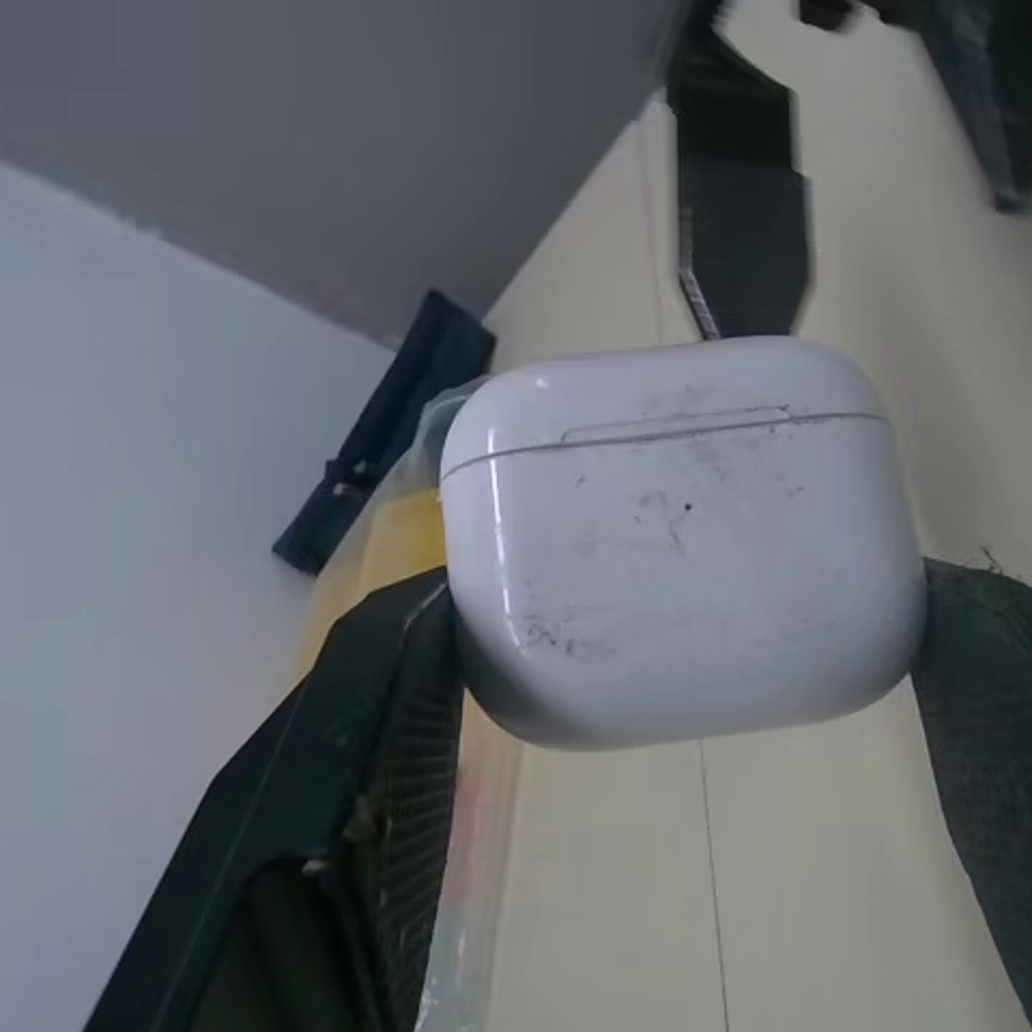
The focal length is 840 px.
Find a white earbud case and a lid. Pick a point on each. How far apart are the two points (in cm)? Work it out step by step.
White earbud case: pixel (682, 538), depth ≈ 8.7 cm
Lid: pixel (661, 388), depth ≈ 9.4 cm
Offset in the image plane ≈ 1.7 cm
Depth offset = 9.4 − 8.7 = 0.7 cm
Distance = √(offset in the image plane² + depth offset²) = √(1.7² + 0.7²) = 1.8 cm
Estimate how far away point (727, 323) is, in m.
0.149
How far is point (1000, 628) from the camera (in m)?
0.076
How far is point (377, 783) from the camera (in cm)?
6.3
